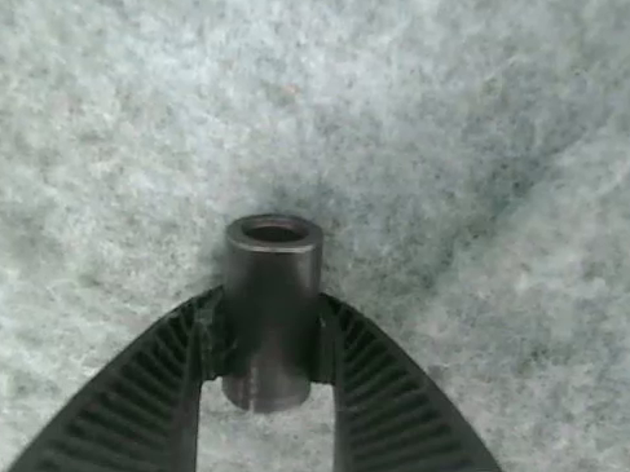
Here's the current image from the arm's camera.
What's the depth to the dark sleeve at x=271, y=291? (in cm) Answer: approx. 10.3 centimetres
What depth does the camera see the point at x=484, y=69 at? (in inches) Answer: approx. 4.2 inches
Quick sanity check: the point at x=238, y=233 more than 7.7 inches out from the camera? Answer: nope
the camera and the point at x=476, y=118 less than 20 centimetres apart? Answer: yep
